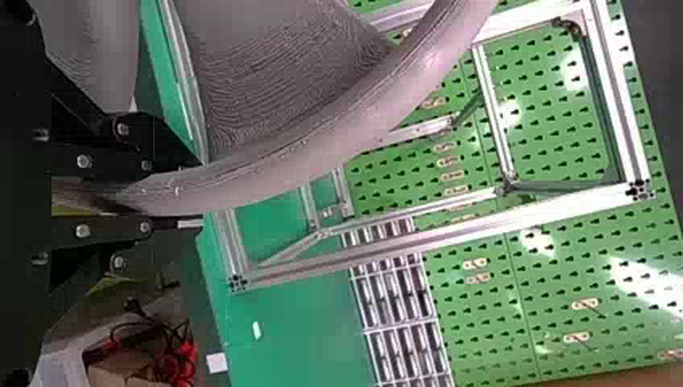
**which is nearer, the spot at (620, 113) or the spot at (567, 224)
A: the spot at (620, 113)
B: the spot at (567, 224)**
A

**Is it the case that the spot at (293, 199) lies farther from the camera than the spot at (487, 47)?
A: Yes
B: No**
B

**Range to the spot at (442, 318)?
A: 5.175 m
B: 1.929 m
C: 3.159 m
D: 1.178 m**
D

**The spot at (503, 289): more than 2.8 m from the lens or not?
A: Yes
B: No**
B

